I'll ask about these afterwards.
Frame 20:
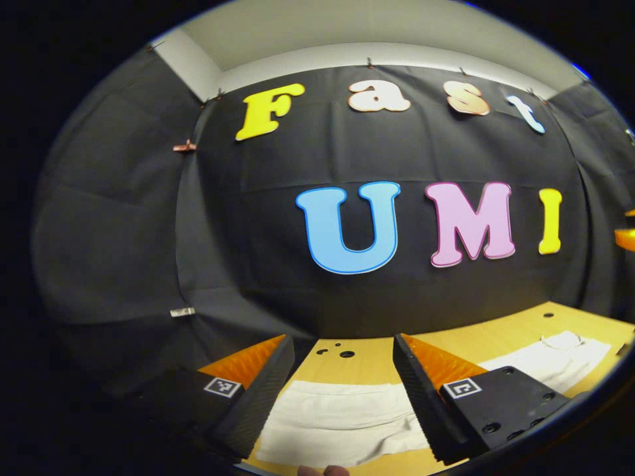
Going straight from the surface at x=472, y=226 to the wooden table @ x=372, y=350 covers 593mm.
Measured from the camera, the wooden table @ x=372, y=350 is 645mm away.
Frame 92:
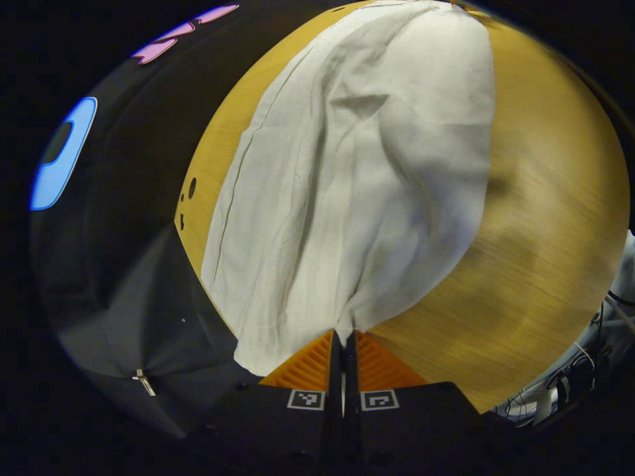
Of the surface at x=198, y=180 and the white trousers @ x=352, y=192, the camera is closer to the white trousers @ x=352, y=192.
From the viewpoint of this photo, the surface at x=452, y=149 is 89mm away.
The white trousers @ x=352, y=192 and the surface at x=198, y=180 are 437mm apart.
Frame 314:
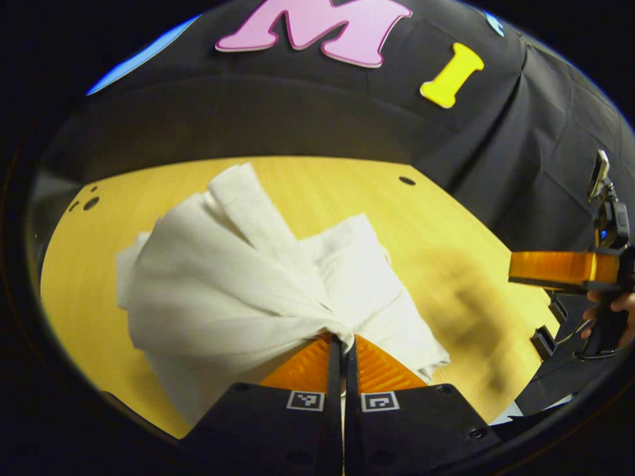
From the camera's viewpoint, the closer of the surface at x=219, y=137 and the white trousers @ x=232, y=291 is the white trousers @ x=232, y=291.
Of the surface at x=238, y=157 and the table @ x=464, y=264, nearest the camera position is the table @ x=464, y=264.
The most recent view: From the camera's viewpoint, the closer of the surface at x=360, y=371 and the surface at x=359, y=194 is the surface at x=360, y=371.
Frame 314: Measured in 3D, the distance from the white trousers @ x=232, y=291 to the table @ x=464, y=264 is 377mm.
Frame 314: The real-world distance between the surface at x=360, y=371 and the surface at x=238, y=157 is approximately 511mm.
